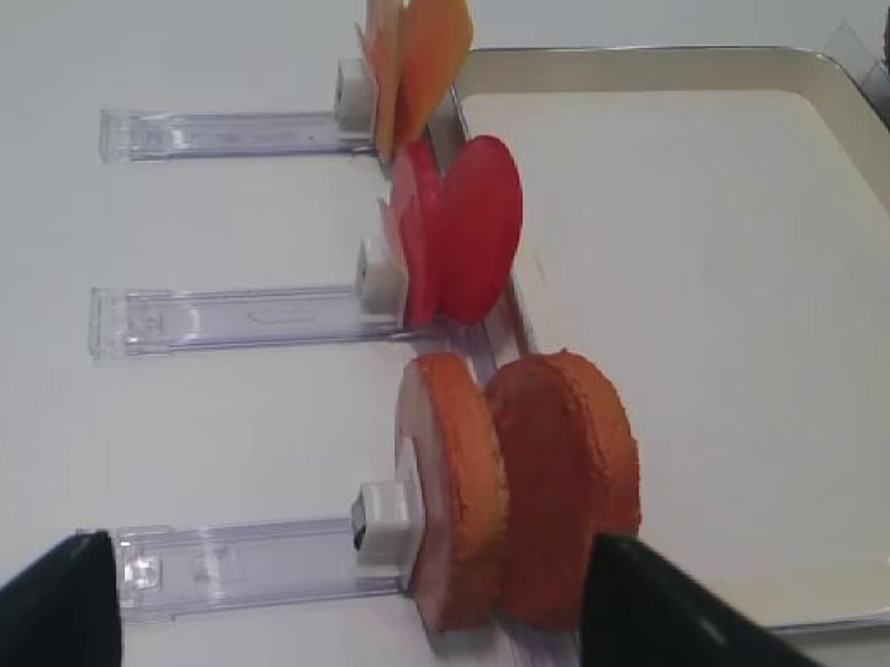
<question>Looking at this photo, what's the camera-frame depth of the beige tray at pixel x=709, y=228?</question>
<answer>Looks like 18.1 inches.</answer>
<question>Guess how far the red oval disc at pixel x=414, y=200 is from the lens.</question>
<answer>It's 14.3 inches away.</answer>
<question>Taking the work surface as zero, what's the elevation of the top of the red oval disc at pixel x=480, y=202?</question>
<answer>It reaches 3.3 inches.</answer>
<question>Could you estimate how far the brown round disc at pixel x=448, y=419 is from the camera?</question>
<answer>Estimated at 10.2 inches.</answer>
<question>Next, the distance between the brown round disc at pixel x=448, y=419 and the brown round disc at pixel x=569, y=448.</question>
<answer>Straight line: 1.7 inches.</answer>
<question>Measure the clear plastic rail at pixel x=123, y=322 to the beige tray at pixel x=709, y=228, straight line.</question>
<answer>About 12.4 inches, straight-line.</answer>
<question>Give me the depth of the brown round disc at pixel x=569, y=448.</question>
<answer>It's 10.7 inches away.</answer>
